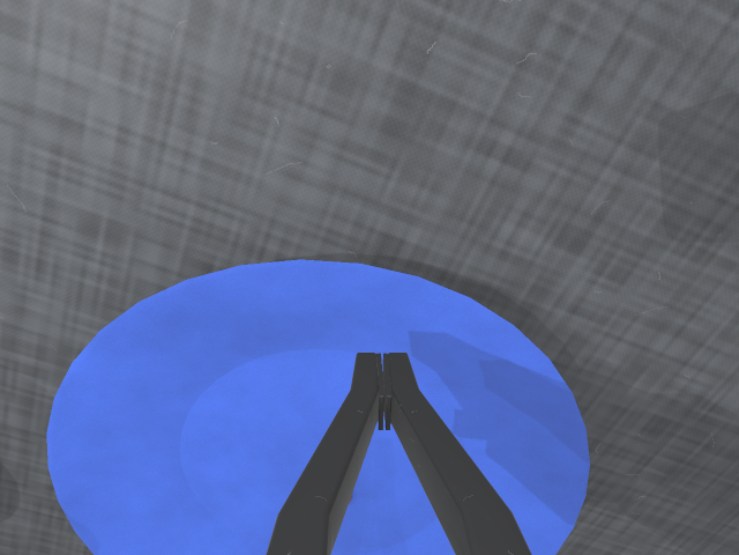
[request] What's the distance from my viewpoint to the surface at (158, 105)?
[A] 2 in
[B] 7 in
[C] 4 in
[reply] B
[request] nearer the camera? the surface at (180, 43) or the plate @ (263, 390)
[A] the surface at (180, 43)
[B] the plate @ (263, 390)
[reply] A
[request] I'd like the distance from the camera to the surface at (90, 493).
[A] 25 in
[B] 6 in
[C] 16 in
[D] 10 in
[reply] D
[request] The surface at (696, 282) is how far from the camera?
[A] 16 in
[B] 9 in
[C] 5 in
[reply] B
